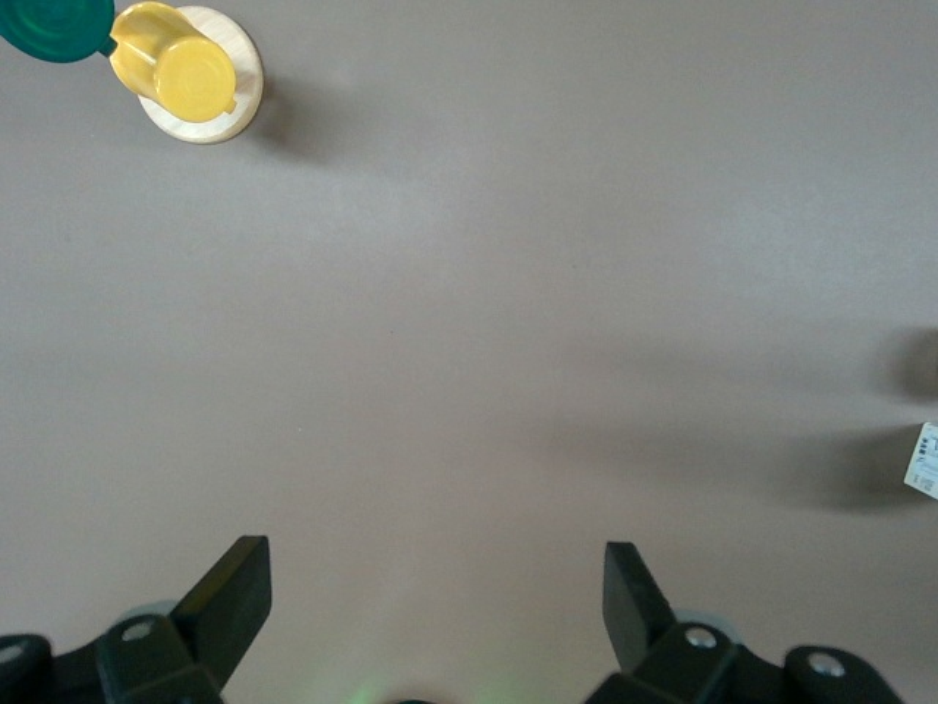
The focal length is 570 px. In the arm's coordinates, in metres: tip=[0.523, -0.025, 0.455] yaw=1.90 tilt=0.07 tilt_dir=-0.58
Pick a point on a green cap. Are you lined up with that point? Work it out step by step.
Green cap: pixel (56, 30)
Spot straight below the gripper: (486, 360)
Error right in the picture ~ -0.244 m
Error up in the picture ~ 0.236 m
Picture right, in the arm's axes = (cos(yaw), sin(yaw)) = (cos(1.90), sin(1.90)) = (-0.323, 0.946)
Picture up, in the arm's axes = (-sin(yaw), cos(yaw)) = (-0.946, -0.323)
Move = error right * picture right + error up * picture up = -0.244 * (-0.323, 0.946) + 0.236 * (-0.946, -0.323) = (-0.144, -0.307) m
New position = tip + move = (0.523, -0.025) + (-0.144, -0.307) = (0.379, -0.332) m
Distance to move = sqrt((-0.144)**2 + (-0.307)**2) = 0.339 m
Lined up (within 0.02 m)? 0.339 >= 0.02, so no
